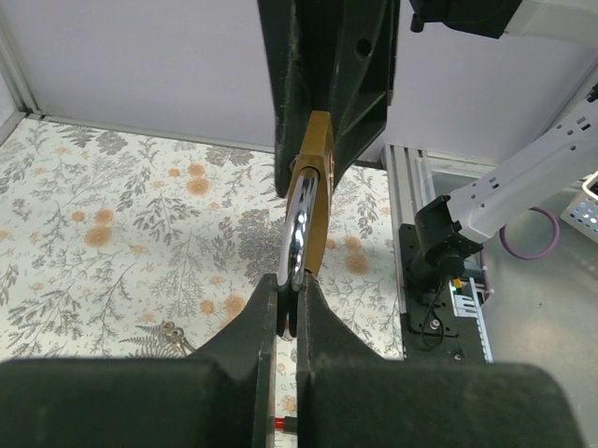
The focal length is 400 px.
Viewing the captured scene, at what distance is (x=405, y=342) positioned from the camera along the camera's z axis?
0.569 metres

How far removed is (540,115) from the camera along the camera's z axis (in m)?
0.765

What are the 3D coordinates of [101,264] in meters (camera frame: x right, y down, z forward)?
(-0.290, 0.060, 0.583)

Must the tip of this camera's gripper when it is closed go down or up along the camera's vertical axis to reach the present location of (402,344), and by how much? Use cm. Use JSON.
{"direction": "down", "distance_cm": 15.1}

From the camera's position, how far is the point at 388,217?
71.6cm

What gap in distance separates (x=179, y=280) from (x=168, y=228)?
0.330ft

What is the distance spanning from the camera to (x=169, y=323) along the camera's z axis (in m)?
0.541

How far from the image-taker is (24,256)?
57.5cm

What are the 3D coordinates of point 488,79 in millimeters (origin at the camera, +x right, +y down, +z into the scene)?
(337, -257, 717)

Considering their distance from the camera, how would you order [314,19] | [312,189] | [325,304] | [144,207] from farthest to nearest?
[144,207] → [314,19] → [312,189] → [325,304]

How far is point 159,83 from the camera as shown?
75.2 centimetres

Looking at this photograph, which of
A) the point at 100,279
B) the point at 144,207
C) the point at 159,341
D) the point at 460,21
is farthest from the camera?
the point at 144,207

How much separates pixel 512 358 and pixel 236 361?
62.3cm

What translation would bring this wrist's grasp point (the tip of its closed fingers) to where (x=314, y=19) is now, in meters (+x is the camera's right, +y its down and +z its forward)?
(0.012, -0.133, 0.072)

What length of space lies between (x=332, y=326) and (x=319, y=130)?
101mm

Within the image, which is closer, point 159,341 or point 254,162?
point 159,341

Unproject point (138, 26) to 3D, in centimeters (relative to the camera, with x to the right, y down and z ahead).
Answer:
(-27.1, -33.4, 67.4)

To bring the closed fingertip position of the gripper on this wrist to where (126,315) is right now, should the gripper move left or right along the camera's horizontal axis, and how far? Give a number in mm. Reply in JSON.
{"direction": "left", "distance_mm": 231}

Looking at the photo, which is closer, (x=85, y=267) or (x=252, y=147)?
(x=85, y=267)

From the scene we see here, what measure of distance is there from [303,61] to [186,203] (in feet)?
1.619

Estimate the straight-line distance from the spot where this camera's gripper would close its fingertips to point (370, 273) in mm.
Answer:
504

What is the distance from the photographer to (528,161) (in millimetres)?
454

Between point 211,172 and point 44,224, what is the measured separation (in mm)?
280

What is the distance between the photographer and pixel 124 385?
3.3cm

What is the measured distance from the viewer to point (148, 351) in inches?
20.23

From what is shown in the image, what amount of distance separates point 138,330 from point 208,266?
0.134 meters

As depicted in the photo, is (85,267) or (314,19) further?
(85,267)
